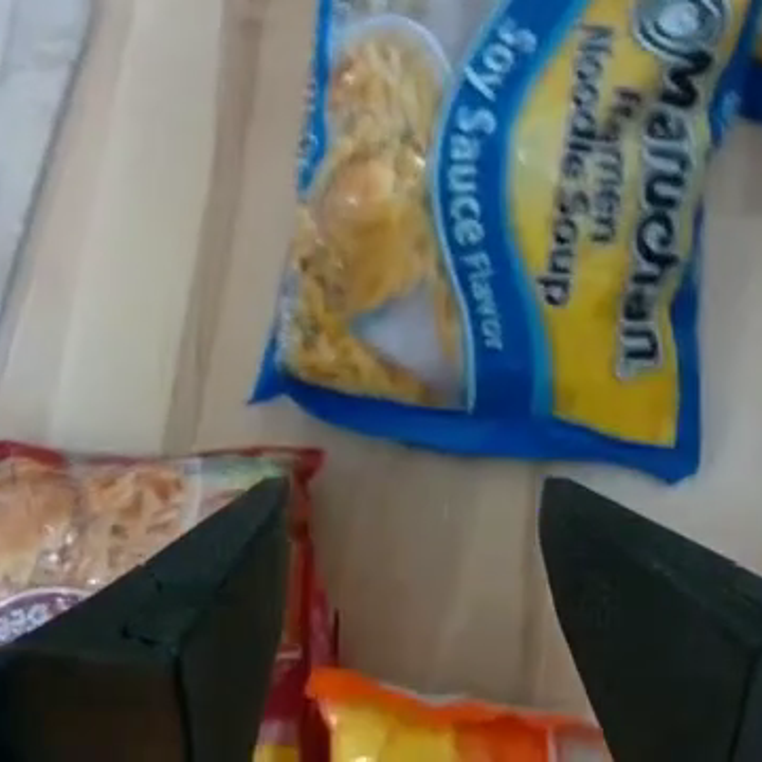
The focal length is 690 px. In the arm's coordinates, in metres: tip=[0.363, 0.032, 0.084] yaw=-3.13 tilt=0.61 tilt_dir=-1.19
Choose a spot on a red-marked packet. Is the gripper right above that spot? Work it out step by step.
Red-marked packet: at (75, 528)
Spot straight below the gripper: (469, 519)
Error right in the picture: about -0.107 m
Error up in the picture: about -0.003 m
Picture right, in the arm's axes = (cos(yaw), sin(yaw)) = (cos(-3.13), sin(-3.13)) = (-1.000, -0.012)
Picture up, in the arm's axes = (-sin(yaw), cos(yaw)) = (0.012, -1.000)
Move = error right * picture right + error up * picture up = -0.107 * (-1.000, -0.012) + (-0.003) * (0.012, -1.000) = (0.107, 0.004) m
Goal = tip + move = (0.363, 0.032) + (0.107, 0.004) = (0.470, 0.036) m
Length of the move = sqrt(0.107^2 + 0.004^2) = 0.107 m
Lined up (within 0.02 m)? 0.107 >= 0.02, so no
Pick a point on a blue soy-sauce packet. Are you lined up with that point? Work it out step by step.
Blue soy-sauce packet: at (521, 233)
Spot straight below the gripper: (469, 519)
Error right in the picture: about 0.019 m
Error up in the picture: about 0.067 m
Picture right, in the arm's axes = (cos(yaw), sin(yaw)) = (cos(-3.13), sin(-3.13)) = (-1.000, -0.012)
Picture up, in the arm's axes = (-sin(yaw), cos(yaw)) = (0.012, -1.000)
Move = error right * picture right + error up * picture up = 0.019 * (-1.000, -0.012) + 0.067 * (0.012, -1.000) = (-0.018, -0.067) m
Goal = tip + move = (0.363, 0.032) + (-0.018, -0.067) = (0.345, -0.035) m
Length of the move = sqrt((-0.018)^2 + (-0.067)^2) = 0.069 m
Lined up (within 0.02 m)? 0.069 >= 0.02, so no
